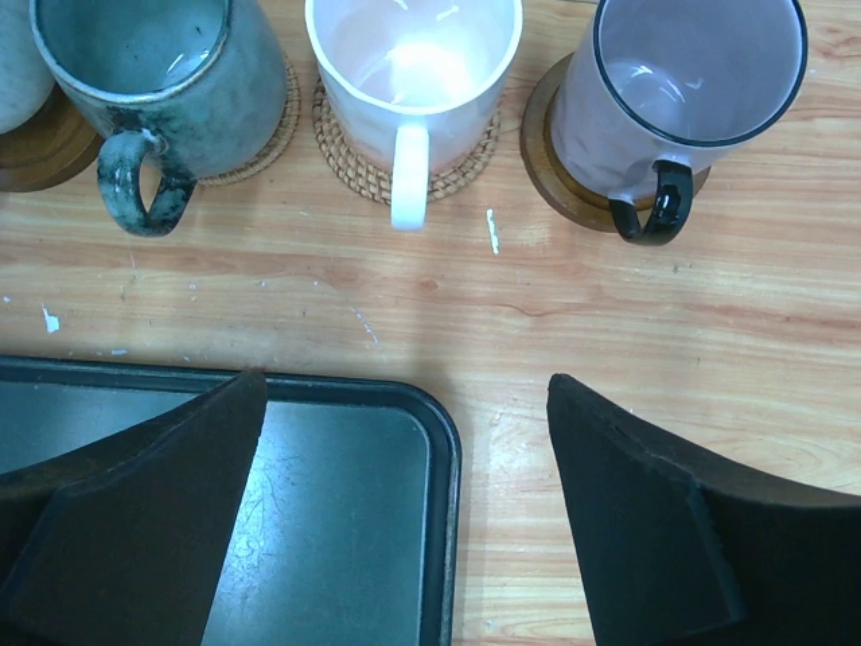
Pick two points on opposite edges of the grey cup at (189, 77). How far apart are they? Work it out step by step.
Real span ≈ 8.9 cm
Edge pixels: (89, 121), (276, 40)
Span in the image = √((276 - 89)² + (121 - 40)²) = 204 px
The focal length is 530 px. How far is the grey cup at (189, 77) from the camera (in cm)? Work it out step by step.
Distance = focal length · real span / span in the image = 530 · 8.9 / 204 = 23.1 cm
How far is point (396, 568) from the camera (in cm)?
28.1
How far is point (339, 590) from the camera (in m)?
0.280
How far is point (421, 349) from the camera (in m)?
0.293
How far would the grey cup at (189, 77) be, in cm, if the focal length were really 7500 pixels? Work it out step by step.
Distance = focal length · real span / span in the image = 7500 · 8.9 / 204 = 327.2 cm
